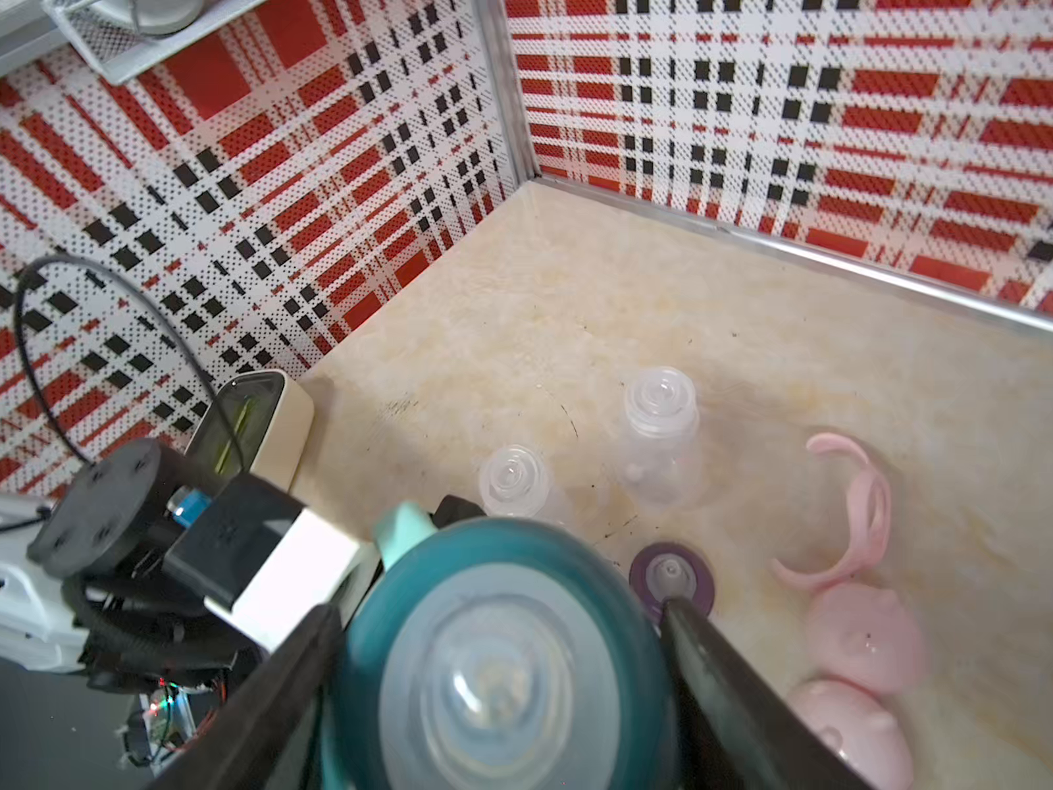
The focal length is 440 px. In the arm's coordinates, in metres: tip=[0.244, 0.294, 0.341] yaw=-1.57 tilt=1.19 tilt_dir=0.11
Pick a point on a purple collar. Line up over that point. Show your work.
Purple collar: pixel (672, 573)
Where the gripper would land: (498, 641)
Gap right in the picture ≈ 0.070 m
Gap up in the picture ≈ 0.114 m
Picture right, in the arm's axes = (cos(yaw), sin(yaw)) = (cos(-1.57), sin(-1.57)) = (0.001, -1.000)
Picture up, in the arm's axes = (-sin(yaw), cos(yaw)) = (1.000, 0.001)
Move = gap right * picture right + gap up * picture up = 0.070 * (0.001, -1.000) + 0.114 * (1.000, 0.001) = (0.114, -0.070) m
Target = tip + move = (0.244, 0.294) + (0.114, -0.070) = (0.358, 0.224) m
Distance to move = sqrt(0.114^2 + (-0.070)^2) = 0.134 m
Lined up already (within 0.02 m)? 0.134 >= 0.02, so no
